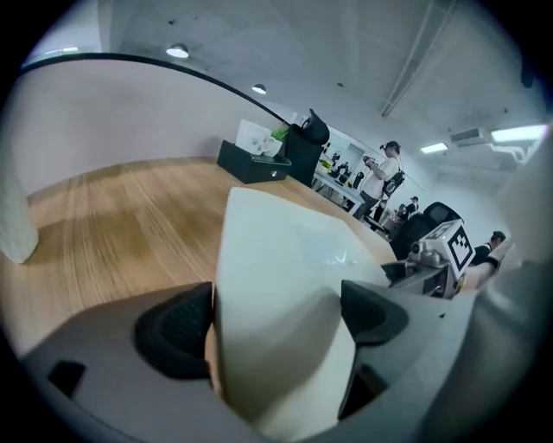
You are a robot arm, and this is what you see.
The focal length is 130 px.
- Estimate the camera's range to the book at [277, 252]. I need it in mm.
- 105 millimeters.
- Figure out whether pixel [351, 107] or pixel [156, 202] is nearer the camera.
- Pixel [156, 202].
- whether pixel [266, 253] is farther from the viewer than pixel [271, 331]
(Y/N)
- Y.
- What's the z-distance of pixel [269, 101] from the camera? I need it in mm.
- 4263 millimeters.
